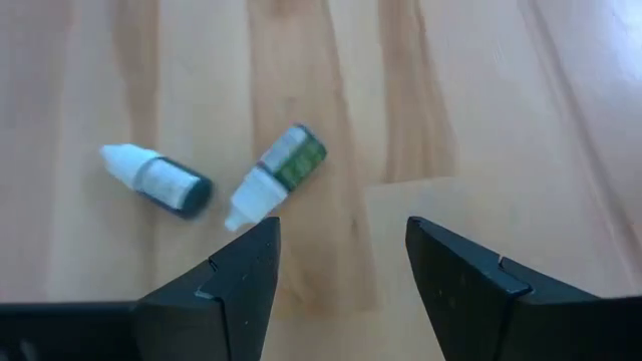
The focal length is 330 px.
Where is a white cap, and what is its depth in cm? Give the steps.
Location: (125, 156)
Endpoints: (113, 174), (136, 145)
Size in the image = √((136 − 113)² + (174 − 145)²) = 37 px
True size ≈ 1.5 cm
Depth = focal length × true size / size in the image = 330 × 1.5 / 37 = 13.4 cm
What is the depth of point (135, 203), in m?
0.140
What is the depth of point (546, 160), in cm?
13.7
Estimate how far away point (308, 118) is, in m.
0.147
